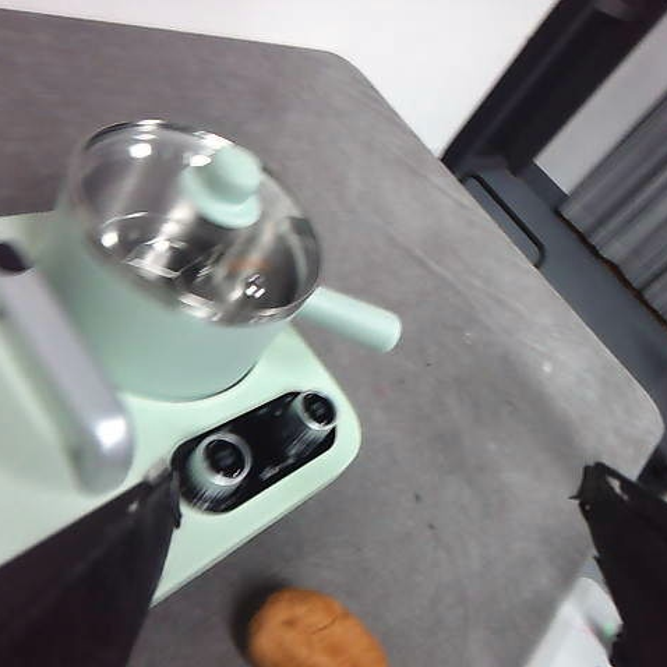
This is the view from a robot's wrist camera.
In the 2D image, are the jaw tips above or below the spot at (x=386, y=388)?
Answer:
below
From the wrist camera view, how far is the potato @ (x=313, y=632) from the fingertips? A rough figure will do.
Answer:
~0.31 m
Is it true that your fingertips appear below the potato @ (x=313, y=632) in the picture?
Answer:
no
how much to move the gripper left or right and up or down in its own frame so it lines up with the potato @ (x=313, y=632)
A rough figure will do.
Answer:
left 0.04 m, down 0.24 m
